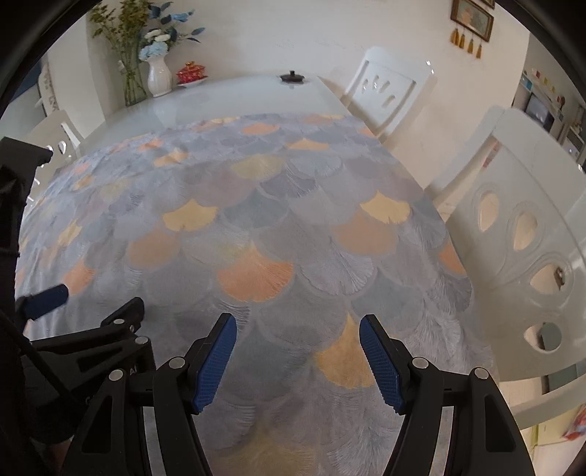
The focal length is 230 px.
In the actual world, the spot at column 270, row 420 is how far from the spot at column 307, row 249? Answer in mm. Return JSON. -> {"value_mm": 127}
Camera-to-spot at column 307, row 249 range? Answer in mm. Return JSON. -> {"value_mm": 179}
What is the distance between the camera and the spot at column 199, row 153? Answer in mm. Return JSON. -> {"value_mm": 264}
